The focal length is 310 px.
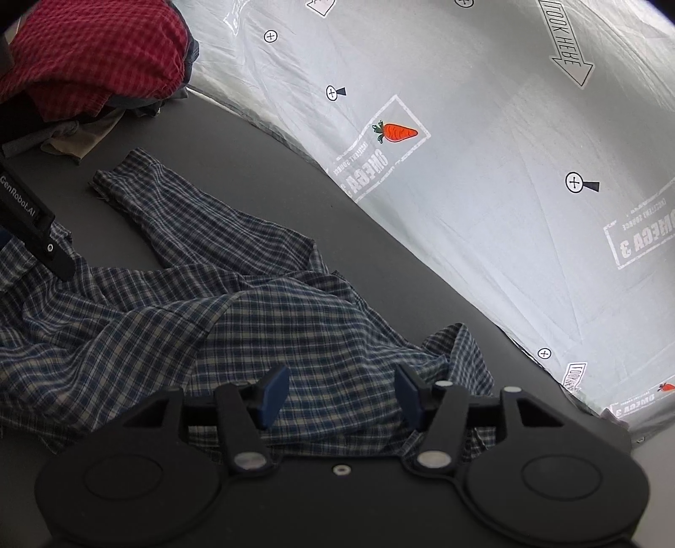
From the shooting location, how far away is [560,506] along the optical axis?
35 mm

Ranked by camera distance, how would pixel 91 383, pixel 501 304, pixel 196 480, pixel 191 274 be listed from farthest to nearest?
pixel 501 304 > pixel 191 274 > pixel 91 383 > pixel 196 480

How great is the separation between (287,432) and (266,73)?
2.007ft

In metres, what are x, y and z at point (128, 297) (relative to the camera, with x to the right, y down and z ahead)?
(-0.196, 0.008, 0.237)

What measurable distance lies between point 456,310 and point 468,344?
0.425 feet

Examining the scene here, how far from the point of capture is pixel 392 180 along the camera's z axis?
487 millimetres

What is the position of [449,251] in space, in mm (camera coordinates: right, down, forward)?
(175, -64, 501)

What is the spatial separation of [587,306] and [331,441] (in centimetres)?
47.1

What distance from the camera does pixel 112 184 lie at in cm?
27.5

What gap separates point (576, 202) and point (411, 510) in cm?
45.7

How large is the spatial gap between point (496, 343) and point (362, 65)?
51.8 cm

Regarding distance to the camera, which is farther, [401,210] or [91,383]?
[401,210]

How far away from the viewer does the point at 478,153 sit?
14.98 inches

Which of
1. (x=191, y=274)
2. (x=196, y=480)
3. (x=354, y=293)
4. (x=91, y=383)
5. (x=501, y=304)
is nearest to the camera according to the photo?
(x=196, y=480)

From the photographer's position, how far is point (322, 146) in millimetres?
527

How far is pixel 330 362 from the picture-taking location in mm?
244

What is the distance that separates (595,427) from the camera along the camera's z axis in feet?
1.696

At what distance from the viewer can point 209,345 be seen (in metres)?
0.201

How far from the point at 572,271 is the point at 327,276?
37.8cm

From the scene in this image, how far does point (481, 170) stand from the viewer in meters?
0.391

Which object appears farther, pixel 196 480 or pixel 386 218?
pixel 386 218

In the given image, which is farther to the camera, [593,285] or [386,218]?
[386,218]

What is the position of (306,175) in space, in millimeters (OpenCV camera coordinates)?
(-67, -203, 534)
